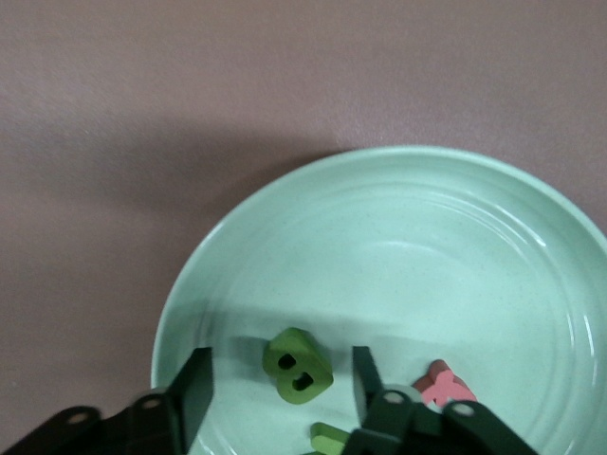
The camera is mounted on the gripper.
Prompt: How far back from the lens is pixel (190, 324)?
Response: approx. 6.0 inches

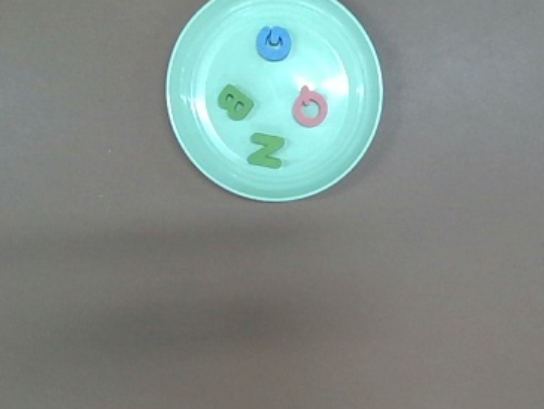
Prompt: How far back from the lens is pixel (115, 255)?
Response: approx. 23.3 inches

